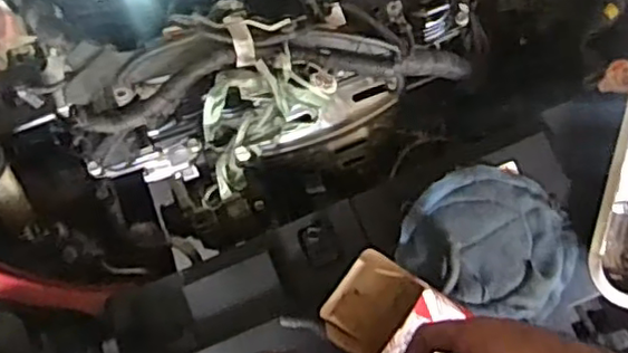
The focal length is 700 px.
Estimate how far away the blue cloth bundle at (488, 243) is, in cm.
74.1
